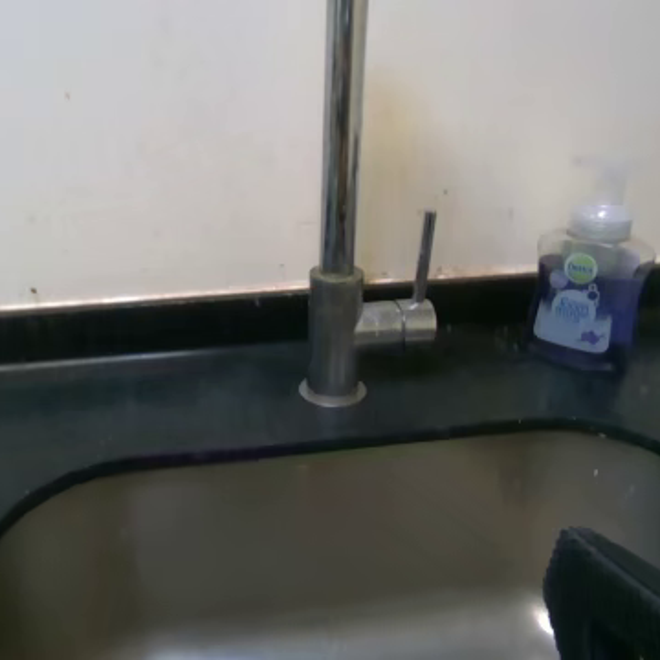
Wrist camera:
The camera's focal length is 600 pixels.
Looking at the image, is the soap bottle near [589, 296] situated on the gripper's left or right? That's right.
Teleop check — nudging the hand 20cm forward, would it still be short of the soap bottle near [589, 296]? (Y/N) Y
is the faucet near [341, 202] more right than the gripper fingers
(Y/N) Y
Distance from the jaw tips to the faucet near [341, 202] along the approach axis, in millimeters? That'd be 262mm.
